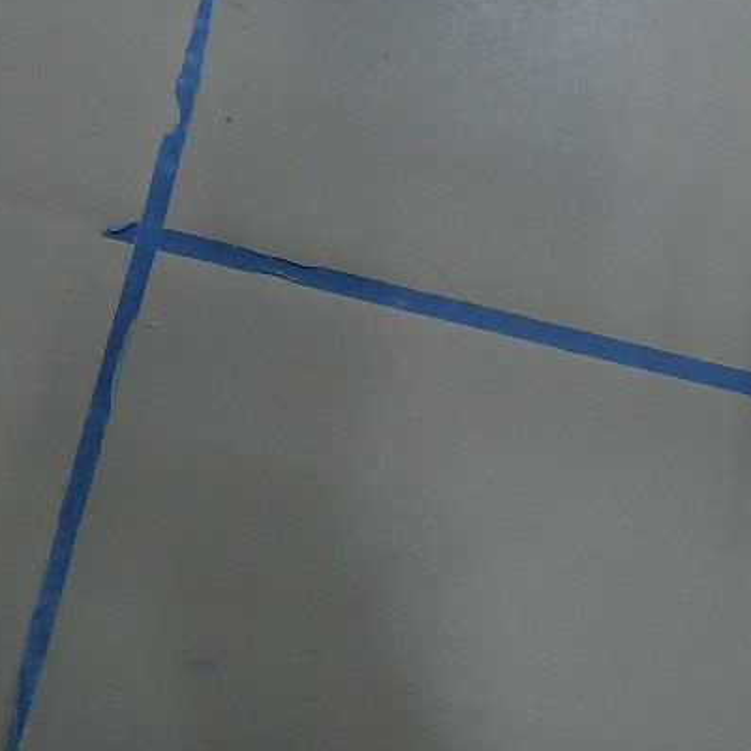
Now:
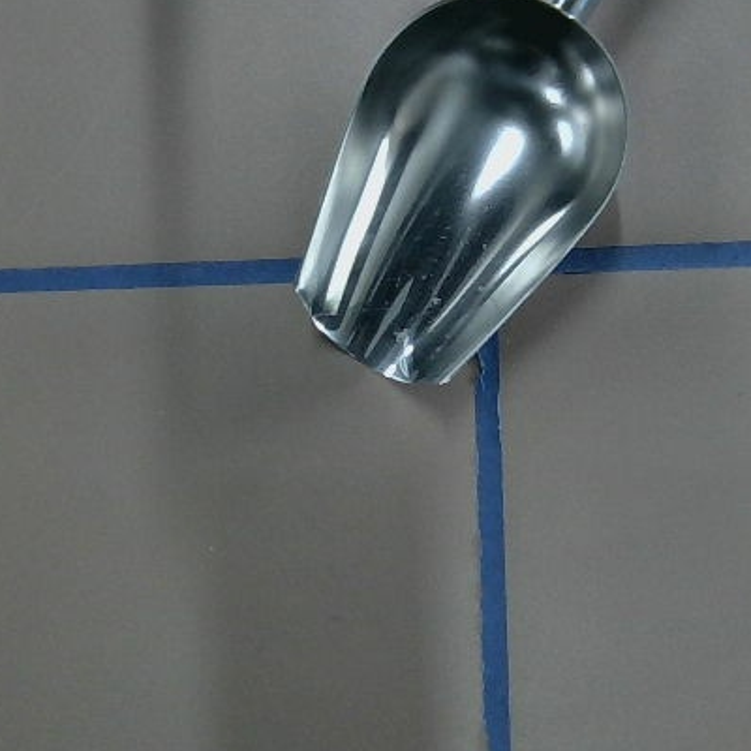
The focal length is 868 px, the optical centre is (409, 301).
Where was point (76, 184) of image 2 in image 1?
[689, 275]
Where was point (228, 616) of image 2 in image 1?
[739, 712]
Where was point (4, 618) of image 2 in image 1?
[523, 663]
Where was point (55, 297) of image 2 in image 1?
[644, 375]
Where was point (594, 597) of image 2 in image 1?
out of view
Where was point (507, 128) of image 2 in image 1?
out of view
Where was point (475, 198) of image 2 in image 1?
out of view
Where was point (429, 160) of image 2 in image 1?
out of view
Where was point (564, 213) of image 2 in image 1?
out of view
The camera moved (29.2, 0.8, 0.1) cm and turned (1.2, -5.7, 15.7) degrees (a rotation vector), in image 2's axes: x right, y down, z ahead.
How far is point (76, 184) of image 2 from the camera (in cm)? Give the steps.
Match in image 1: (689, 275)
Lens distortion: small
With the camera's turn undone = (689, 275) rotated by (-1.2, 5.7, -15.7) degrees = (770, 203)
Disparity in x = 770 - 76 = 694 px
Pixels from centre = 770 - 409 = 361 px
Depth = (focal length * move right - pixels from centre * move ahead) / disparity = (868 * 29.2 - 361 * 0.1) / 694 = (25345.6 - 36.1) / 694 = 25309.5 / 694 = 36.5 cm
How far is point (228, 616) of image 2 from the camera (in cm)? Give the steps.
Match in image 1: (739, 712)
Lens distortion: small
With the camera's turn undone = (739, 712) rotated by (-1.2, 5.7, -15.7) degrees = (955, 632)
Disparity in x = 955 - 228 = 727 px
Pixels from centre = 955 - 409 = 546 px
Depth = (focal length * move right - pixels from centre * move ahead) / disparity = (868 * 29.2 - 546 * 0.1) / 727 = (25345.6 - 54.6) / 727 = 25291 / 727 = 34.8 cm
